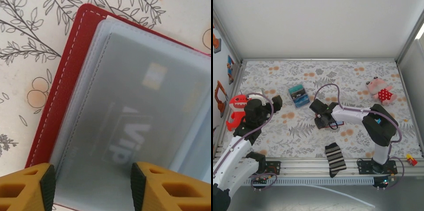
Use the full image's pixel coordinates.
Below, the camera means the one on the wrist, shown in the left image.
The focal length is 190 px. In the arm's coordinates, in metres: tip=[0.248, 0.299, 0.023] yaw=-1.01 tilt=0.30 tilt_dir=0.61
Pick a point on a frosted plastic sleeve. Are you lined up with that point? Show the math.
Frosted plastic sleeve: at (82, 147)
Where the gripper would land: (93, 172)
Offset right in the picture: about -0.005 m
Offset up in the picture: about 0.013 m
Picture right, in the arm's axes = (cos(yaw), sin(yaw)) = (cos(-1.01), sin(-1.01)) = (0.532, -0.847)
Picture up, in the arm's axes = (-sin(yaw), cos(yaw)) = (0.847, 0.532)
Move = offset right * picture right + offset up * picture up = -0.005 * (0.532, -0.847) + 0.013 * (0.847, 0.532) = (0.008, 0.011) m
New position = tip + move = (0.248, 0.299) + (0.008, 0.011) = (0.256, 0.310) m
Length of the move = sqrt(0.008^2 + 0.011^2) = 0.014 m
Lined up (within 0.02 m)? 0.014 < 0.02, so yes
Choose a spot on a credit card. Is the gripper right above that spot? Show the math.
Credit card: at (127, 128)
Where the gripper would land: (93, 172)
Offset right in the picture: about 0.017 m
Offset up in the picture: about 0.023 m
Picture right, in the arm's axes = (cos(yaw), sin(yaw)) = (cos(-1.01), sin(-1.01)) = (0.532, -0.847)
Picture up, in the arm's axes = (-sin(yaw), cos(yaw)) = (0.847, 0.532)
Move = offset right * picture right + offset up * picture up = 0.017 * (0.532, -0.847) + 0.023 * (0.847, 0.532) = (0.029, -0.002) m
New position = tip + move = (0.248, 0.299) + (0.029, -0.002) = (0.277, 0.297) m
Length of the move = sqrt(0.029^2 + (-0.002)^2) = 0.029 m
Lined up (within 0.02 m)? 0.029 >= 0.02, so no
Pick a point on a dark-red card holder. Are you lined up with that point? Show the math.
Dark-red card holder: at (58, 85)
Where the gripper would land: (93, 172)
Offset right in the picture: about -0.016 m
Offset up in the picture: about 0.043 m
Picture right, in the arm's axes = (cos(yaw), sin(yaw)) = (cos(-1.01), sin(-1.01)) = (0.532, -0.847)
Picture up, in the arm's axes = (-sin(yaw), cos(yaw)) = (0.847, 0.532)
Move = offset right * picture right + offset up * picture up = -0.016 * (0.532, -0.847) + 0.043 * (0.847, 0.532) = (0.028, 0.036) m
New position = tip + move = (0.248, 0.299) + (0.028, 0.036) = (0.276, 0.335) m
Length of the move = sqrt(0.028^2 + 0.036^2) = 0.046 m
Lined up (within 0.02 m)? 0.046 >= 0.02, so no
